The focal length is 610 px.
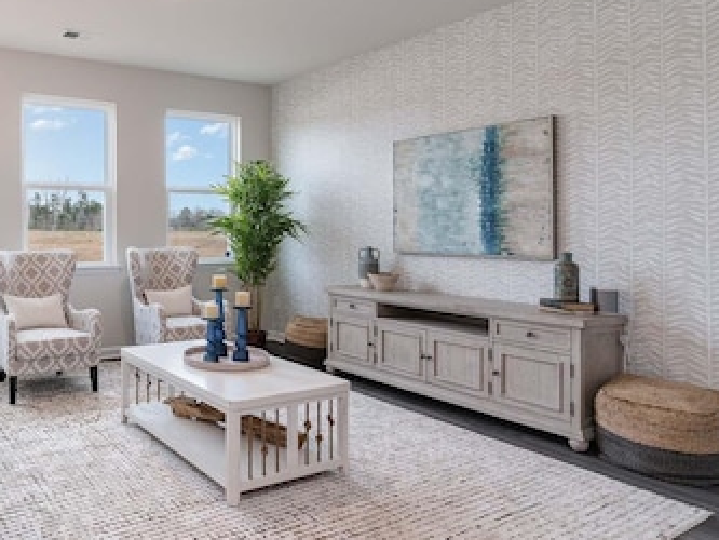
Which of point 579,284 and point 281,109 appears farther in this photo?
point 281,109

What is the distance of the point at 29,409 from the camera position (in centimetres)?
341

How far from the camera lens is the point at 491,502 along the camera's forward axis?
257 centimetres

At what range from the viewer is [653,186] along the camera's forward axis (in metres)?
3.47

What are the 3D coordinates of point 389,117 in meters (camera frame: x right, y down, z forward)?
(0.20, -1.18, 4.88)

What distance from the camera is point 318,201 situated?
18.2ft

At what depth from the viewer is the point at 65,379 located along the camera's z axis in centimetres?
412

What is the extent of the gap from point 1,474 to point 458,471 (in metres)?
2.07

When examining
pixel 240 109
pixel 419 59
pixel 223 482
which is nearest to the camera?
pixel 223 482

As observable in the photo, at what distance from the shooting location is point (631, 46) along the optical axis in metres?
3.55

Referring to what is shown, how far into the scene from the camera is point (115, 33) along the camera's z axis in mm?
4201

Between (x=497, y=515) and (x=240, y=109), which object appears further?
(x=240, y=109)

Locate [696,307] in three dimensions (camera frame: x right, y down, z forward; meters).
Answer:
(1.61, 0.19, 3.30)

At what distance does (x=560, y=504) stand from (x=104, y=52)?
4.39 metres

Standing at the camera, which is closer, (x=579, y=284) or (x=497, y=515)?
(x=497, y=515)

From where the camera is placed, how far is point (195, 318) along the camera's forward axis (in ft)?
15.5

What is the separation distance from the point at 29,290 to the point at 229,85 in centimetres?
273

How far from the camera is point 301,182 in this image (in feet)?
18.8

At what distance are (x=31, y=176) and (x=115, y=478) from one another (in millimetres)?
3152

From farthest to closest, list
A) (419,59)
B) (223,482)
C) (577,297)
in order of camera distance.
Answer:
(419,59) > (577,297) > (223,482)

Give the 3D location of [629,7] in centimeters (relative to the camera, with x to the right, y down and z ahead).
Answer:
(138, -138, 354)

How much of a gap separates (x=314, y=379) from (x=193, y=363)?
0.63 meters

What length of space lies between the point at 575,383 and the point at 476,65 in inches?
86.2
